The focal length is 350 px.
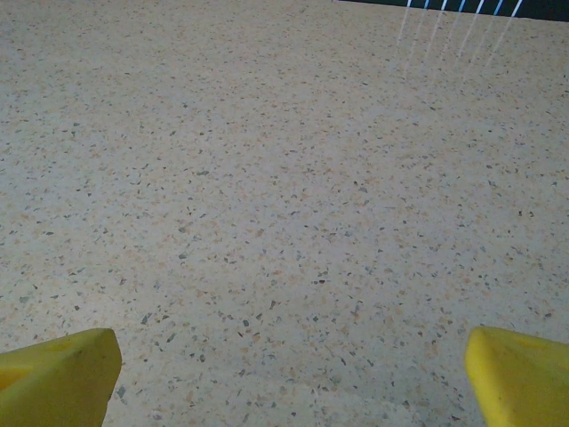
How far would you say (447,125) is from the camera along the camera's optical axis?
257mm

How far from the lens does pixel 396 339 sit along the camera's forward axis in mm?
161

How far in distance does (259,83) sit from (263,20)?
116 mm

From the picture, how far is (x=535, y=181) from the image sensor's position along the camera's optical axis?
0.224 meters

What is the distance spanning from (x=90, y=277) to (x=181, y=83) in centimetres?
17.6

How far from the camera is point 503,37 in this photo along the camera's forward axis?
13.52 inches

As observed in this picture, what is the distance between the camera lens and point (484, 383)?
85mm

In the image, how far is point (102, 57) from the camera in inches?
11.97

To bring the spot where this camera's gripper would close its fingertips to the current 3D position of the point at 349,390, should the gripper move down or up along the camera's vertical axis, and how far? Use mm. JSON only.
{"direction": "down", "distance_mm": 39}

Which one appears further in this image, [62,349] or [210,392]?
[210,392]

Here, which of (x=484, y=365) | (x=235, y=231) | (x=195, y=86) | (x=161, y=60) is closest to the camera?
(x=484, y=365)

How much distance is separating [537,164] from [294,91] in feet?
0.597

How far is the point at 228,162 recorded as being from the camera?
229mm

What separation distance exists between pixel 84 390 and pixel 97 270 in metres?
0.111

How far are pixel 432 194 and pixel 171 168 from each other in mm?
166

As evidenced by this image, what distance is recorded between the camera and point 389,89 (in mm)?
284

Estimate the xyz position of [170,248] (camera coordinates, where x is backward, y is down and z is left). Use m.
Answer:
(-0.188, 0.017, 0.062)

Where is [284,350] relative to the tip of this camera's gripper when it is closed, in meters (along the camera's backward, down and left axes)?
(-0.064, 0.026, 0.002)

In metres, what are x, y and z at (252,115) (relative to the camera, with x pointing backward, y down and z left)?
(-0.259, -0.076, 0.024)

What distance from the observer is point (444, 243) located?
19.4 cm

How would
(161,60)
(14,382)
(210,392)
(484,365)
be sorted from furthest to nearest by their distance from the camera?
(161,60)
(210,392)
(484,365)
(14,382)

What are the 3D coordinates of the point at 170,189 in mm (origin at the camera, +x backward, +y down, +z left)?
(-213, -17, 71)

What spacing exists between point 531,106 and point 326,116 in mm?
166

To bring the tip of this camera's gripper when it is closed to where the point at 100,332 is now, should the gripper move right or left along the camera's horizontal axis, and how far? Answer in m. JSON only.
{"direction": "left", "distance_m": 0.048}

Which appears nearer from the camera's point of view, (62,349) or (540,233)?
(62,349)

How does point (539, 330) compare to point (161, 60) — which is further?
point (161, 60)

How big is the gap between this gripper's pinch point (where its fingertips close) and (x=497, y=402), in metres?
0.051
